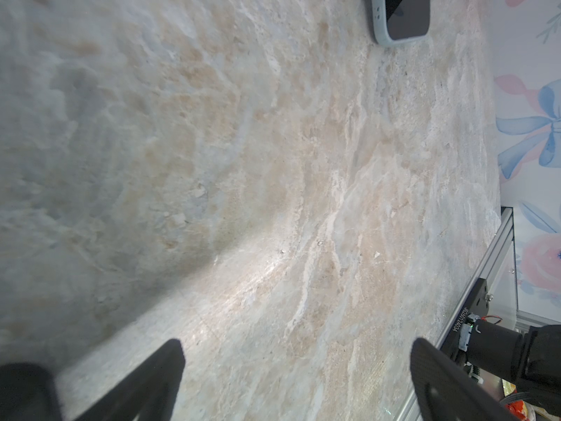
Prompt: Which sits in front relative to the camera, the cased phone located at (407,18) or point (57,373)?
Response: Point (57,373).

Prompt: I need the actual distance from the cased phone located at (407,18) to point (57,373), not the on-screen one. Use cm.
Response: Around 31cm.

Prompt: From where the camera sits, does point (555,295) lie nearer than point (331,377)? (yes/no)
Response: No.

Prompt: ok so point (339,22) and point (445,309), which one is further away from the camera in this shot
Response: Point (445,309).

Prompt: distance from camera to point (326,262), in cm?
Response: Around 18cm.

